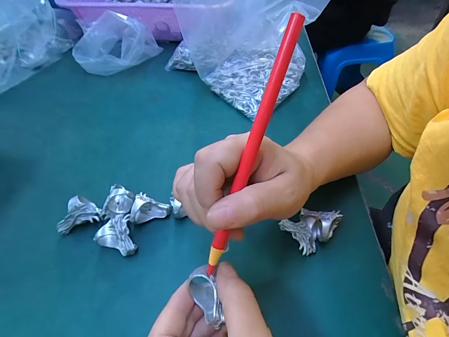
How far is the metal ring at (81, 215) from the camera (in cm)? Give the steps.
Edge pixels: (56, 227), (101, 210)
Actual size across the view ≈ 5.0 cm
Apparent size = √((101 − 56)² + (227 − 210)²) = 48 px
Focal length ≈ 270 px
Depth = focal length × actual size / apparent size = 270 × 5.0 / 48 = 28.1 cm
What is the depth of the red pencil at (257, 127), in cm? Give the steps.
Edge pixels: (299, 13), (208, 273)
Actual size across the view ≈ 17.1 cm
Apparent size = √((299 − 208)² + (273 − 13)²) = 275 px
Depth = focal length × actual size / apparent size = 270 × 17.1 / 275 = 16.8 cm
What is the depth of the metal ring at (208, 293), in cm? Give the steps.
Edge pixels: (201, 266), (217, 329)
Actual size across the view ≈ 4.3 cm
Apparent size = √((217 − 201)² + (329 − 266)²) = 65 px
Depth = focal length × actual size / apparent size = 270 × 4.3 / 65 = 17.9 cm
